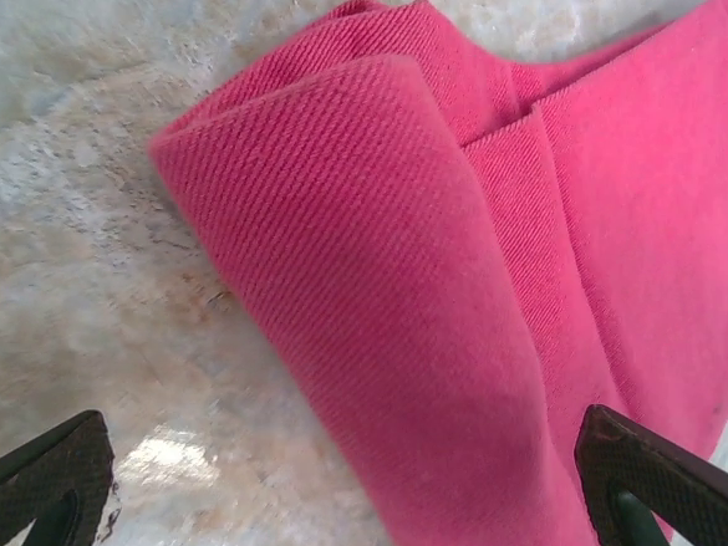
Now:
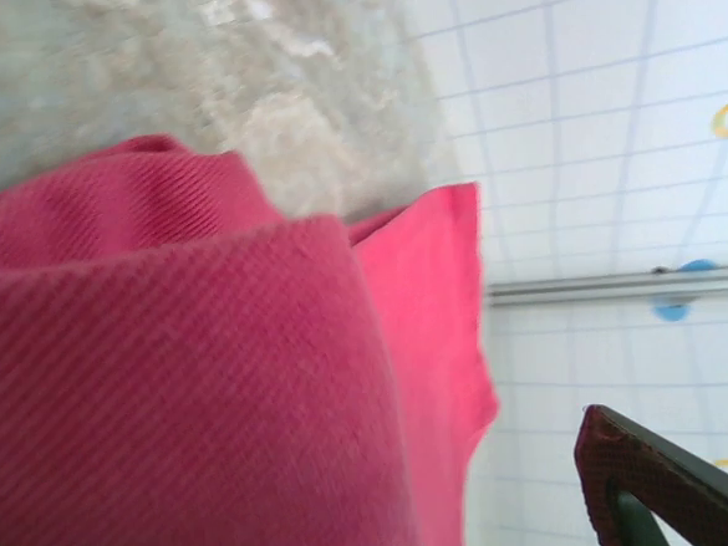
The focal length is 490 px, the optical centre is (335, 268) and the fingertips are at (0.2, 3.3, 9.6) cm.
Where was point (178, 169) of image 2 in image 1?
[372, 26]
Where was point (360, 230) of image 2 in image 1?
[603, 55]
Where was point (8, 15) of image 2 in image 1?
out of view
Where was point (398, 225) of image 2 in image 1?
[659, 43]
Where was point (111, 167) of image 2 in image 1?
[317, 35]
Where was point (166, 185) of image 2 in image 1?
[363, 42]
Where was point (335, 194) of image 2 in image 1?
[573, 15]
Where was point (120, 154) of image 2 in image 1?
[326, 22]
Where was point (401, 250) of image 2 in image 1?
[661, 74]
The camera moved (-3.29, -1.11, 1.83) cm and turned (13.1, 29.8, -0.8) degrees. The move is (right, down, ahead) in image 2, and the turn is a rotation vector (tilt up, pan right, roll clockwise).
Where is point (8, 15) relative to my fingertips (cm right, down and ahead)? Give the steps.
Match in image 1: out of view, so can't triangulate
Depth ~ 9.2 cm
Right of the camera = (x - centre x) * depth / focal length = (8 - 335) * 9.2 / 490 = -6.1 cm
Down from the camera = (y - centre y) * depth / focal length = (15 - 268) * 9.2 / 490 = -4.8 cm
From the fingertips = (right, down, depth) - fingertips = (-6.1, -4.8, 9.2) - (0.2, 3.3, 9.6) = (-6.3, -8.1, -0.4) cm
Would closing now pinch that exact spot? no
